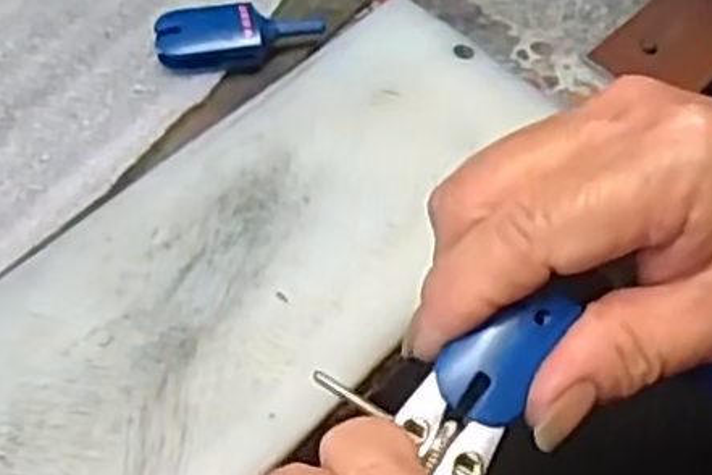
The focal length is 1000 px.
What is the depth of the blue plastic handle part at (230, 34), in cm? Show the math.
Opposite edges: (153, 42), (328, 33)
Actual size ≈ 6.0 cm
Size in pixels = √((328 − 153)² + (42 − 33)²) = 175 px
Distance from the camera = focal length × actual size ÷ size in pixels = 1000 × 6.0 ÷ 175 = 34.3 cm
